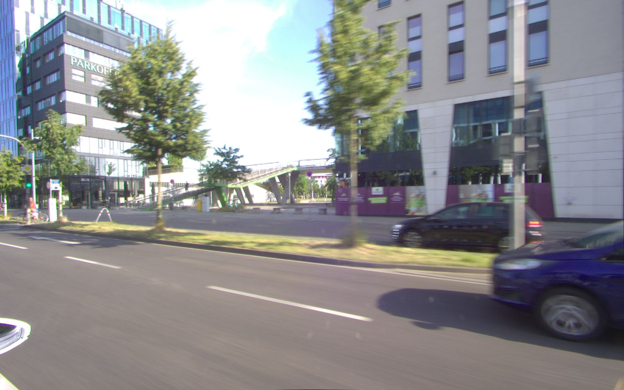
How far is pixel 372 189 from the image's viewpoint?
74.3 feet

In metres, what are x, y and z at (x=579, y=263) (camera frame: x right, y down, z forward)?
(2.96, 0.66, 3.53)

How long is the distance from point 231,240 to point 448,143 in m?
15.0

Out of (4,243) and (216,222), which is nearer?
(4,243)

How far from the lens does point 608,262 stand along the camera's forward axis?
11.2 ft

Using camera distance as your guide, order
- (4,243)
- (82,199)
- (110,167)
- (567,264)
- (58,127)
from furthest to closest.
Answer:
(110,167) > (82,199) > (58,127) > (4,243) > (567,264)

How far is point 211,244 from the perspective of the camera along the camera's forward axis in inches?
402

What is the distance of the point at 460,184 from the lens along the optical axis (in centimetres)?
1966

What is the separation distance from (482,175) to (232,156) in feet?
81.7

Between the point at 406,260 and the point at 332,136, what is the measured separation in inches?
180

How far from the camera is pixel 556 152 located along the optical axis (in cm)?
1697

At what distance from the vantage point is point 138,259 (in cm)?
839

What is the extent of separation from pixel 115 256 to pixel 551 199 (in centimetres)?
2027

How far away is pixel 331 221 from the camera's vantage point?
20196mm

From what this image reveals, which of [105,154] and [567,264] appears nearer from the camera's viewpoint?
[567,264]

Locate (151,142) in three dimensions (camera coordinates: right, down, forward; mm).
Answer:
(-7340, -2543, 14529)

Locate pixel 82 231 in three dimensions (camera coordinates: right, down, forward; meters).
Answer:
(-10.69, 1.37, 14.80)

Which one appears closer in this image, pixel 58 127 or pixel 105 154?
pixel 58 127

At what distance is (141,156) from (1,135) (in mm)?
12231

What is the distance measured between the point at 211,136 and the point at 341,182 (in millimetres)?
11257

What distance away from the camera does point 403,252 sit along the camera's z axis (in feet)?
28.1

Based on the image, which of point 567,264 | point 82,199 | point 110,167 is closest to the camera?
point 567,264

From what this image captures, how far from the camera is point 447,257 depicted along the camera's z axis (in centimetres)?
773
